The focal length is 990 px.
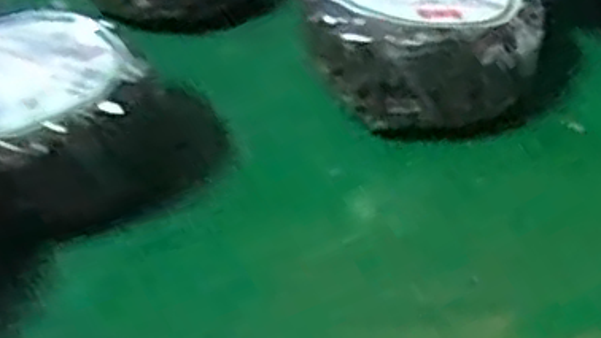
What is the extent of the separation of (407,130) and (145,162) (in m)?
0.202

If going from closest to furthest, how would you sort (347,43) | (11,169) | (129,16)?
(11,169) < (347,43) < (129,16)

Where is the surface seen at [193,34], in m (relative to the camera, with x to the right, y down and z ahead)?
(-0.097, -0.122, 0.883)

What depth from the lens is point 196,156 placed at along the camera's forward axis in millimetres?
697

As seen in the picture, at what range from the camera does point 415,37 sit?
2.307 feet

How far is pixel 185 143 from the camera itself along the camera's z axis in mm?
686

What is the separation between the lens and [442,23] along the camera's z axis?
71.2 centimetres

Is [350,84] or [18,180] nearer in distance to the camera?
[18,180]

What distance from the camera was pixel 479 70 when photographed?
72.4 cm

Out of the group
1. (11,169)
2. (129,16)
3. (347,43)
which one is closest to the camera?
(11,169)

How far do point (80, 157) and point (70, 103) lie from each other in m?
0.036

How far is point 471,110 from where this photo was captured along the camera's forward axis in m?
0.740

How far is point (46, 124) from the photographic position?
0.630 m

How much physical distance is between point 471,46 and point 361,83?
0.084 metres

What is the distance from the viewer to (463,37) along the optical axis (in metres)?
0.714

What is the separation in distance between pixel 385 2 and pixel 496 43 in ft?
0.289

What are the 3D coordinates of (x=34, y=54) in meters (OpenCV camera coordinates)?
(-0.190, -0.082, 0.698)

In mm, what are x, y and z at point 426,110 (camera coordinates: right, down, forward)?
(94, -44, 733)

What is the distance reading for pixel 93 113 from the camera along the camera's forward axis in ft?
2.111

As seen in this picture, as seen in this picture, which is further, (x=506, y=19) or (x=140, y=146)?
(x=506, y=19)

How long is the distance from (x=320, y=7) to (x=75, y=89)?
204 mm

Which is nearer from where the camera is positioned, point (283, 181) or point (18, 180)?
point (18, 180)
